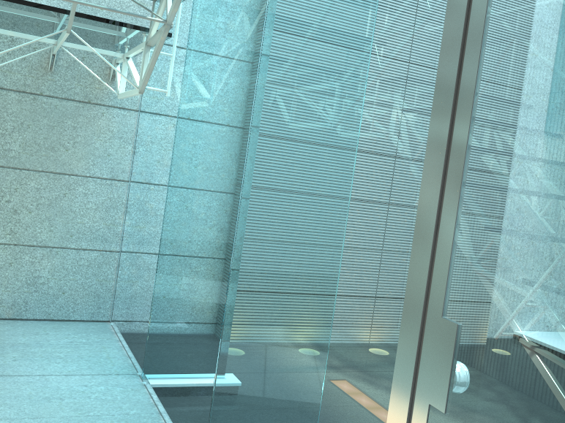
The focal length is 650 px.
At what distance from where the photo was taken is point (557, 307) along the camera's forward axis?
83 cm

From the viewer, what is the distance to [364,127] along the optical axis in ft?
4.40

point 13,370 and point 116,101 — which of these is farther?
point 116,101

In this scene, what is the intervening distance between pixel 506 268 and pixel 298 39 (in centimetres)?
100

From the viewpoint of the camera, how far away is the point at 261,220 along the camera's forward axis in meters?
1.82

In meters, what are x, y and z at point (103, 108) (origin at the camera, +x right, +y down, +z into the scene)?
(-0.99, -0.57, 3.62)

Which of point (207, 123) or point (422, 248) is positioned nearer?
point (422, 248)

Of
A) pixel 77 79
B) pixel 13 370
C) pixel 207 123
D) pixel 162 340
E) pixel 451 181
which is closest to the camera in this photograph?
pixel 451 181

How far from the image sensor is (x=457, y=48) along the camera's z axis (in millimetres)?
1061

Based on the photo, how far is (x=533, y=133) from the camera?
90 centimetres

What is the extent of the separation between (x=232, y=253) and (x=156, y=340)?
926 mm

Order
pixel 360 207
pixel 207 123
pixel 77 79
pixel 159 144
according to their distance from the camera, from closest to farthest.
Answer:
pixel 360 207, pixel 207 123, pixel 159 144, pixel 77 79

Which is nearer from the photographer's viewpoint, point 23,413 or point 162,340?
point 23,413

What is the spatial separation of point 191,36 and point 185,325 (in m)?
1.23

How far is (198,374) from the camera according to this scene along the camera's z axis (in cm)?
219

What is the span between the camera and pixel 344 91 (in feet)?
4.73

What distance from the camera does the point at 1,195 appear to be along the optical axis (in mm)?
3479

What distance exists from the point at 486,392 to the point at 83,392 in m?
2.11

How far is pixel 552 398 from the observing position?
827 mm

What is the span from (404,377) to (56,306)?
2933mm

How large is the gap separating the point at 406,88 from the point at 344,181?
0.89 ft

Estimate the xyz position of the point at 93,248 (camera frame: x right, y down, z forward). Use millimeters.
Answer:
(-1053, 202, 3692)

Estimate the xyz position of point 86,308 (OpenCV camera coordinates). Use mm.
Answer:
(-1092, 542, 3717)
